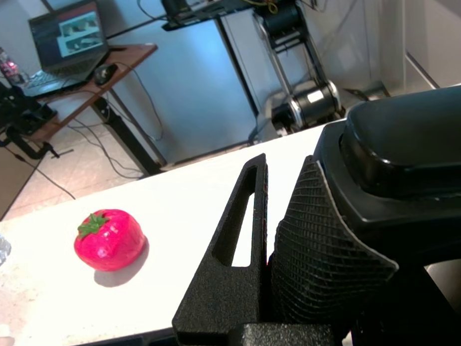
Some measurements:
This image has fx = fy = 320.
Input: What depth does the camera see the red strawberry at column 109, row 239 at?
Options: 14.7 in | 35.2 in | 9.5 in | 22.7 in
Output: 14.7 in
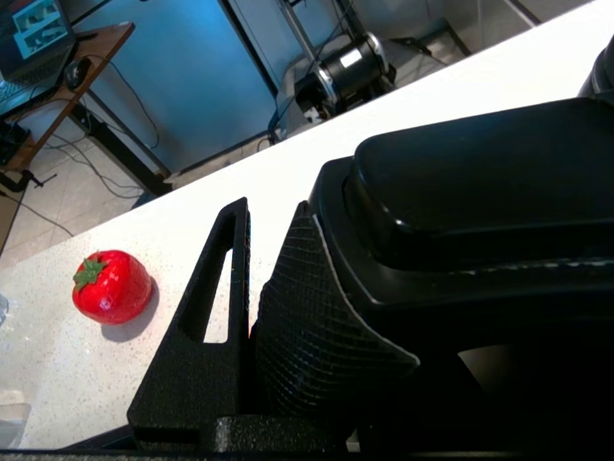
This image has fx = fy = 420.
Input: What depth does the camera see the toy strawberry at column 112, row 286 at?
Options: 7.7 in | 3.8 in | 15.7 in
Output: 15.7 in
